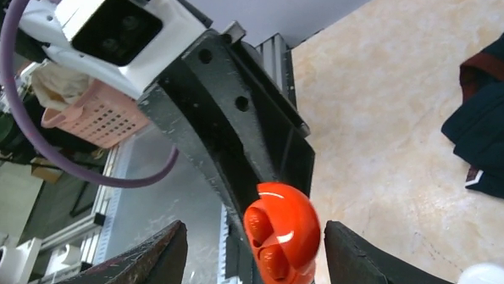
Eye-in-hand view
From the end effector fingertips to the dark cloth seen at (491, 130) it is 0.28 metres.
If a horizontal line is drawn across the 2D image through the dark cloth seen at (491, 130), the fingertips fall below it.
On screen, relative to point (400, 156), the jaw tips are lower.
